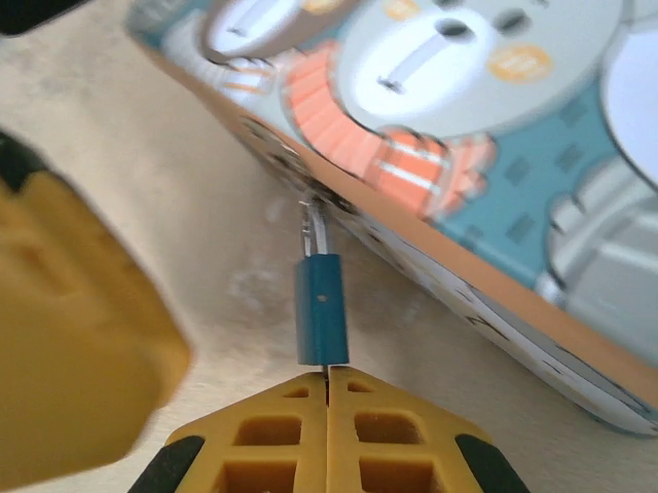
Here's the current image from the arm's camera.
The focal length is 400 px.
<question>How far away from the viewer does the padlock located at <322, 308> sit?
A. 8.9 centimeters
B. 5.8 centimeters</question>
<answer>A. 8.9 centimeters</answer>
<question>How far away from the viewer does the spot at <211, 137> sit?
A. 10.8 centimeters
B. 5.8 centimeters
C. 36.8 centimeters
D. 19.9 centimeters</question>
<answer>D. 19.9 centimeters</answer>
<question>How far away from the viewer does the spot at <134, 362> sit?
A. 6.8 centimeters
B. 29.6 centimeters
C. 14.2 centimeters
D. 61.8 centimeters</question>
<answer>A. 6.8 centimeters</answer>
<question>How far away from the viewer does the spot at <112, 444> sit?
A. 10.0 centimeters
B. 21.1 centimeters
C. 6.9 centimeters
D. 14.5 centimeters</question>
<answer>C. 6.9 centimeters</answer>
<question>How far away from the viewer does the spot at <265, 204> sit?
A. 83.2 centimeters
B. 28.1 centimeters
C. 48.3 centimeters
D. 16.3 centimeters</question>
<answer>D. 16.3 centimeters</answer>
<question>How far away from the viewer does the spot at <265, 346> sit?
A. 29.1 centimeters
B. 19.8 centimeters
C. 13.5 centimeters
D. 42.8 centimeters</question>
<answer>C. 13.5 centimeters</answer>
